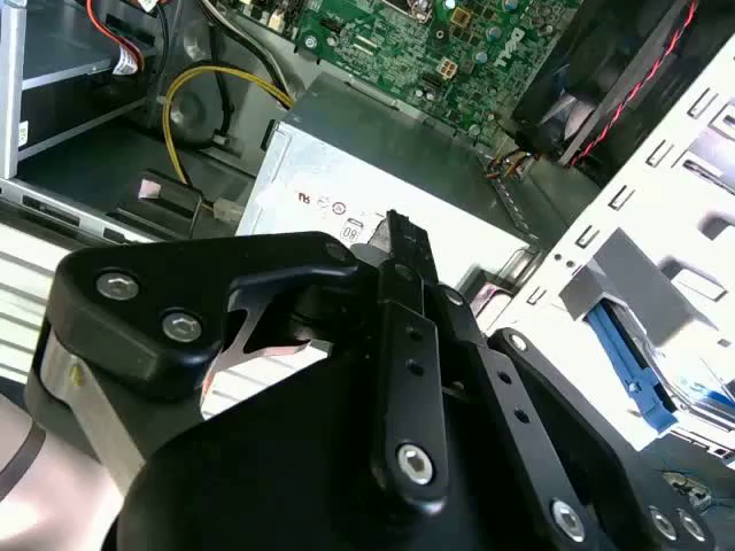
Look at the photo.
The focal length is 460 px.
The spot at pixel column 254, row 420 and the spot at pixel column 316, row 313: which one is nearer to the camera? The spot at pixel column 254, row 420
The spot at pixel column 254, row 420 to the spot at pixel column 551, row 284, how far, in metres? 0.187 meters
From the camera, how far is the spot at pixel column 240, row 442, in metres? 0.066 meters
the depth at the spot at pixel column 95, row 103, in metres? 0.269 meters
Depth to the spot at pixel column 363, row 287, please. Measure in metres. 0.119 meters
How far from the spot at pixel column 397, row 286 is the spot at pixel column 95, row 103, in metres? 0.250 meters
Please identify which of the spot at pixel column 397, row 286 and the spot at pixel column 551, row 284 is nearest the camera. The spot at pixel column 397, row 286
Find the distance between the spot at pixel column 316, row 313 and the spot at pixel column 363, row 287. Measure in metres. 0.014 meters
